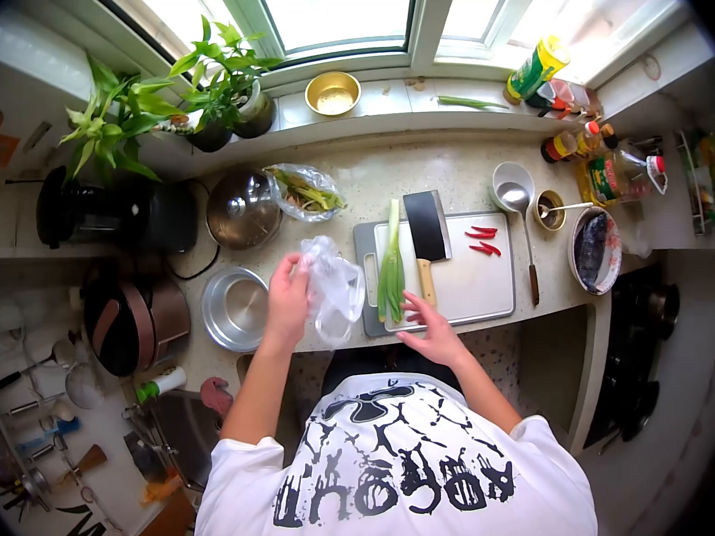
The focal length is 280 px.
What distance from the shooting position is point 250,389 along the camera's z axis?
0.36 meters

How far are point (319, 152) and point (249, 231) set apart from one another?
0.28 metres

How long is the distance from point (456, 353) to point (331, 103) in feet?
1.90

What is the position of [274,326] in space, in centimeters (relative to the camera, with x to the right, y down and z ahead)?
(-11.7, 8.3, 37.7)

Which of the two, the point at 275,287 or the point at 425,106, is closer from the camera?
the point at 275,287

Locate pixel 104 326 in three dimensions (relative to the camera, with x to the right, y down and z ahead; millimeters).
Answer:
(-603, 147, 444)

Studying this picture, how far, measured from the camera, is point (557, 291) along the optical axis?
69.3 cm

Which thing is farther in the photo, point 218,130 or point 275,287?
point 218,130

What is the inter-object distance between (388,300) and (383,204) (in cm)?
24.1

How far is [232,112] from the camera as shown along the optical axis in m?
0.40

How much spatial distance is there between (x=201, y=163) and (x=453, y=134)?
666 mm

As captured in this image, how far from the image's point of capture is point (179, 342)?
725 mm

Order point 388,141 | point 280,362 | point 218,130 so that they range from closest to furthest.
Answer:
point 280,362
point 218,130
point 388,141

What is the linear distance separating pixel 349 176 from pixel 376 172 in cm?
7.3

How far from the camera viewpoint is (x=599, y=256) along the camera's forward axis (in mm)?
618

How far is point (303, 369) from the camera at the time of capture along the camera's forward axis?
1502mm

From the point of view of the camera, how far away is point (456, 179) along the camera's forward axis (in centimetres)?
69.5

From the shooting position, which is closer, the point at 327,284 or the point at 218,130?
the point at 327,284

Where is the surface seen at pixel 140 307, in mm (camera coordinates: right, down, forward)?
(-519, 98, 511)

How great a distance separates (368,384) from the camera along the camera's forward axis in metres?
0.60

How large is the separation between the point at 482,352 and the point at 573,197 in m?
1.09

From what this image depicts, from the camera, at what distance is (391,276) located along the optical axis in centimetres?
67.2

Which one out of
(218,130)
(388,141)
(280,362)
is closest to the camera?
(280,362)
